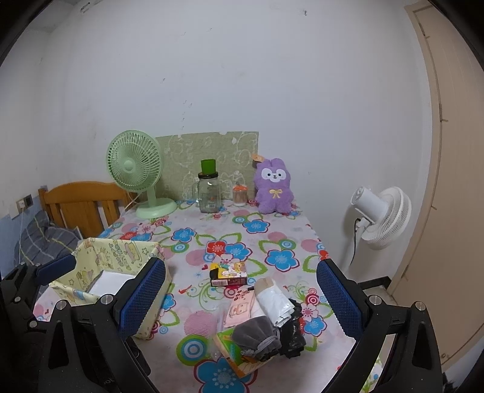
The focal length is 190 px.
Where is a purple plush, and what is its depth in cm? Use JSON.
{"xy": [273, 187], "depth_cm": 64.3}
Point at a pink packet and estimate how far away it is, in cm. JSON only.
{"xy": [238, 308], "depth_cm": 25.9}
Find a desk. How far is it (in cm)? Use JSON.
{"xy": [272, 238], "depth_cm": 50.2}
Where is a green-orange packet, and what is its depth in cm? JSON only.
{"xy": [238, 356], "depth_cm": 18.0}
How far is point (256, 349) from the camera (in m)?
0.172
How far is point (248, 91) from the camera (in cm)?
62.6
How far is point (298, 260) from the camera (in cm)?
41.0
